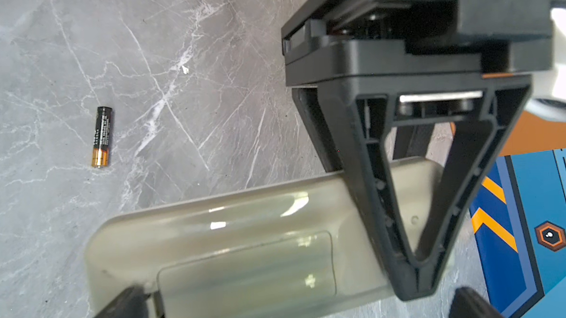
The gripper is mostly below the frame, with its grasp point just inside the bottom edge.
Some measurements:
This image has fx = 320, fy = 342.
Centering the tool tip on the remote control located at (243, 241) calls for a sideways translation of 2cm to the left.
